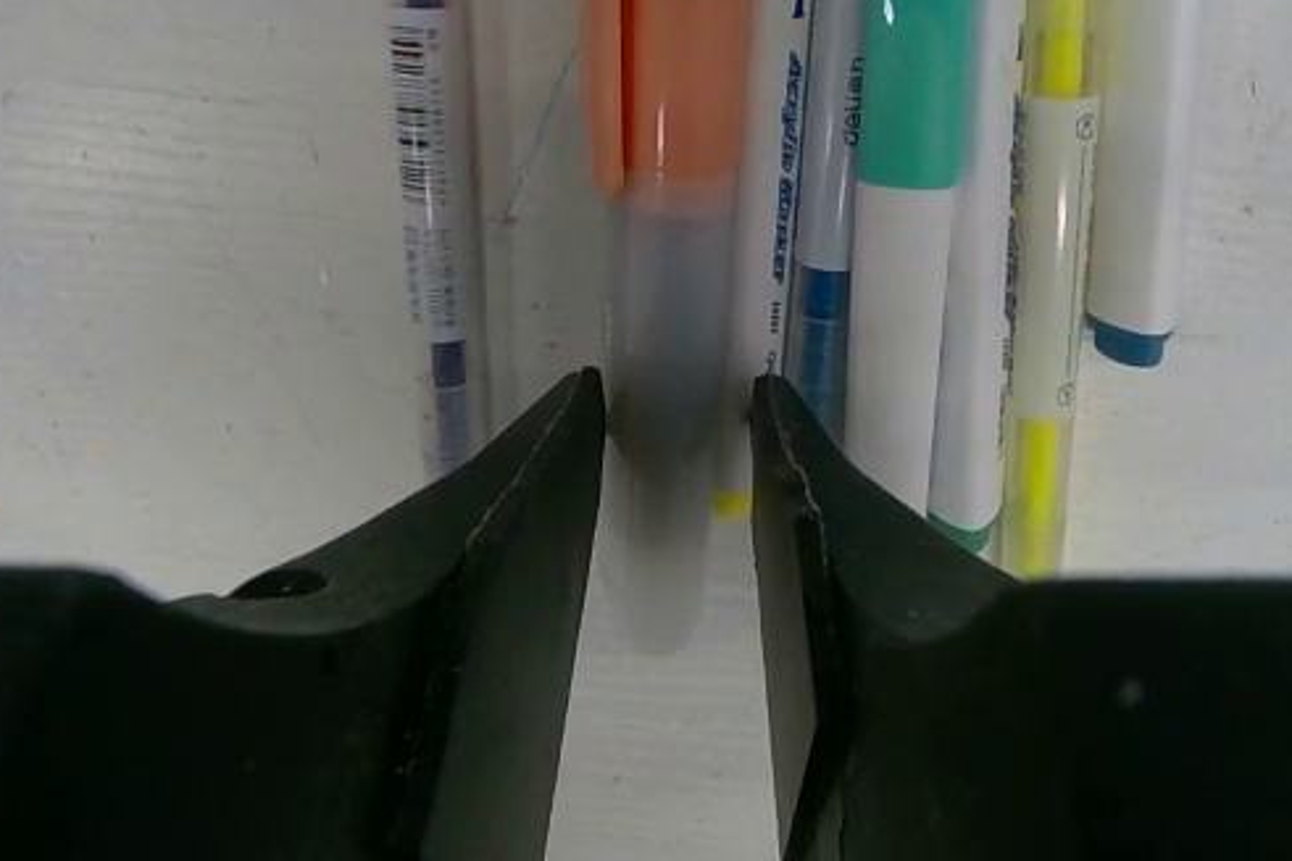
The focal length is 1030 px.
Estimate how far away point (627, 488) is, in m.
0.16
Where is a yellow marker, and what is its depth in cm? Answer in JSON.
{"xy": [1061, 106], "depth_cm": 13.6}
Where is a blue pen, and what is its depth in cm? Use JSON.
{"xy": [430, 59], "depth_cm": 14.2}
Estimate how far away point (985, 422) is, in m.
0.15
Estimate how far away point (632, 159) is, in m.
0.14
